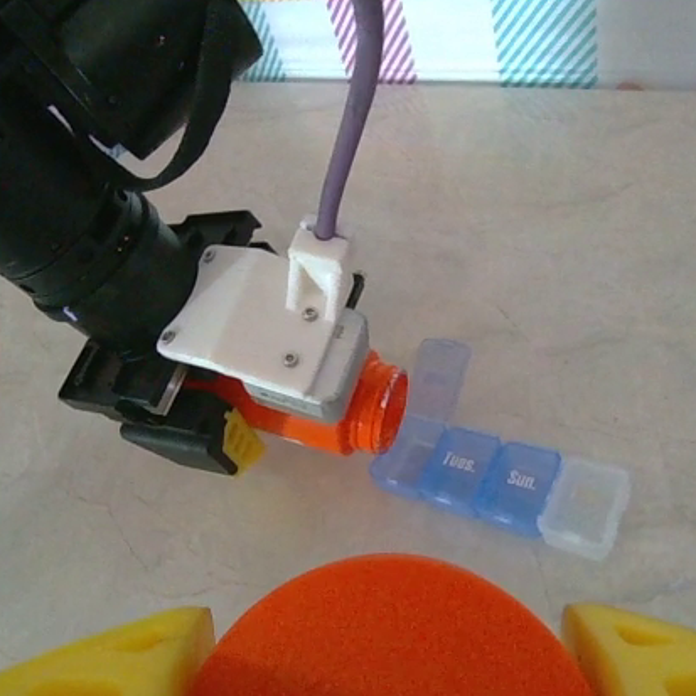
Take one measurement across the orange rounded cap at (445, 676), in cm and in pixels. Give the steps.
Real size ≈ 4.2 cm
Edges: (198, 676), (582, 676)
Apparent size = 582 − 198 = 384 px
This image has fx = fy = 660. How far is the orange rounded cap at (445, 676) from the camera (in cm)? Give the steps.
Distance from the camera = focal length × real size ÷ apparent size = 660 × 4.2 ÷ 384 = 7.2 cm
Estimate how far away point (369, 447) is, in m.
0.293
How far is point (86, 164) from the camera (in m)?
0.233
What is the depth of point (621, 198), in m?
0.430
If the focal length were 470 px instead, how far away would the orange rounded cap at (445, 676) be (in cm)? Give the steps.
Distance from the camera = focal length × real size ÷ apparent size = 470 × 4.2 ÷ 384 = 5.1 cm
